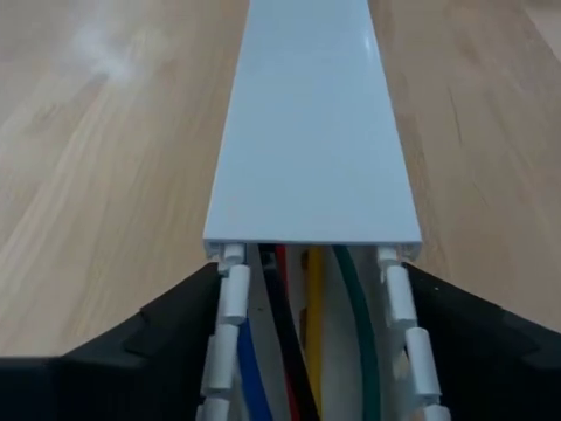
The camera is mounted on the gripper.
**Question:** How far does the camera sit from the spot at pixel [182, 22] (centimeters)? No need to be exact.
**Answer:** Maybe 26 cm.

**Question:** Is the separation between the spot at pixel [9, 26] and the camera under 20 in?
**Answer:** Yes

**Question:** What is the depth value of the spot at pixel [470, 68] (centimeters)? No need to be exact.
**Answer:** Its depth is about 21 cm.

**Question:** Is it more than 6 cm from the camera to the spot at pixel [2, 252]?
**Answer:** Yes

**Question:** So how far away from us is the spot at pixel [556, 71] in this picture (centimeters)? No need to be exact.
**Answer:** Close to 20 cm.

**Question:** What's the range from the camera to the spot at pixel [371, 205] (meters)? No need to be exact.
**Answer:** Roughly 0.10 m.

